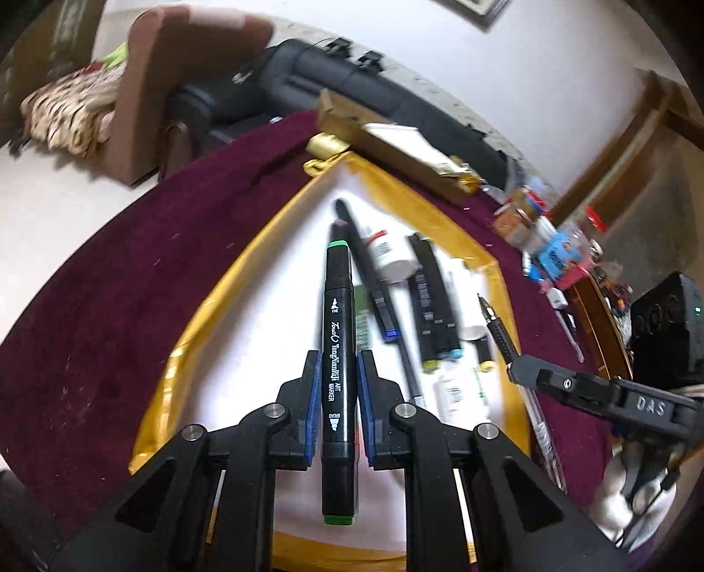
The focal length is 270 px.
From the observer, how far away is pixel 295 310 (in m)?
0.17

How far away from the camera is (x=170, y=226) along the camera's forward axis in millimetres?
155

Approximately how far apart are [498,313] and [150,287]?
0.30 meters

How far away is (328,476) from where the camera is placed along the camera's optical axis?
0.08 m

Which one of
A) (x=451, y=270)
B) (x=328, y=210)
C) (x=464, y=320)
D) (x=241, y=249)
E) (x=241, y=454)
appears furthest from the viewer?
(x=451, y=270)

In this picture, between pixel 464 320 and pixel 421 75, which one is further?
pixel 421 75

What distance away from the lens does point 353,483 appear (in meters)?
0.08

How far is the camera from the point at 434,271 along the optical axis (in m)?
0.25

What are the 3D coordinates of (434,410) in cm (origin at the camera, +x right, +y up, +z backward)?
(6.7, -8.5, -16.9)

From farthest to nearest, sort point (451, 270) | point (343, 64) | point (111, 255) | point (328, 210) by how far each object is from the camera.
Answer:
1. point (343, 64)
2. point (451, 270)
3. point (328, 210)
4. point (111, 255)

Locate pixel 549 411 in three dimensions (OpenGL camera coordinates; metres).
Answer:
(0.281, -0.163, -0.251)

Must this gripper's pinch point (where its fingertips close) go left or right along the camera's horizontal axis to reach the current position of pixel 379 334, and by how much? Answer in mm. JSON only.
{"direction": "right", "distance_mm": 29}

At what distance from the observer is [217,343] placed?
0.13 meters

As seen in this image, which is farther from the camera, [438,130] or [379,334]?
[438,130]

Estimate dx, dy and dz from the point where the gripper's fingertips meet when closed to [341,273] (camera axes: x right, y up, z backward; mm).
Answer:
(1, 43, -4)

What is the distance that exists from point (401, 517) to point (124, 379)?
0.541 ft

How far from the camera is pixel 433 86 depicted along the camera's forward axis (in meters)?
1.25

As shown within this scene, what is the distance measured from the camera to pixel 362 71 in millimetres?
1145

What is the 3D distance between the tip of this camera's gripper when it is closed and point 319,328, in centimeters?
4.0

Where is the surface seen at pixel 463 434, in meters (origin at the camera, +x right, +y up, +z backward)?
(0.036, -0.042, -0.065)

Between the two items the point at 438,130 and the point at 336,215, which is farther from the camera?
the point at 438,130

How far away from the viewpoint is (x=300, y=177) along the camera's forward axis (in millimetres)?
266

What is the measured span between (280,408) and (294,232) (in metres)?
0.16

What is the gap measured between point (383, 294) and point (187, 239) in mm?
144

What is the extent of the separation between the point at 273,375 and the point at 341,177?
0.718 feet

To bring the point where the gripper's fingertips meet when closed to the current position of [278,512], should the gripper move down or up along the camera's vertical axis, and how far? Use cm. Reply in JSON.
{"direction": "down", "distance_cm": 7.0}

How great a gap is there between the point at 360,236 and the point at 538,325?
14.58 inches
